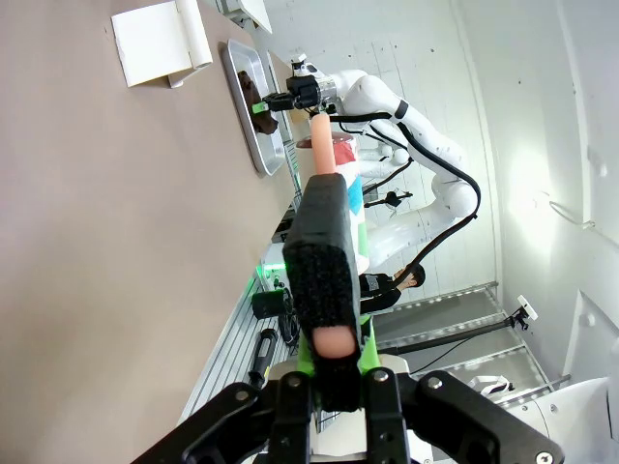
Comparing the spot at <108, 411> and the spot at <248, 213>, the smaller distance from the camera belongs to the spot at <108, 411>.
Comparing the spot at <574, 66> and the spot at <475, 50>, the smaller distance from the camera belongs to the spot at <574, 66>.
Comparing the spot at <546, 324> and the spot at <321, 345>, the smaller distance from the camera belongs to the spot at <321, 345>.
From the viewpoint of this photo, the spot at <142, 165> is 37 centimetres away.
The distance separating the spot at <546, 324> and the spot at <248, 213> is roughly 348 centimetres.
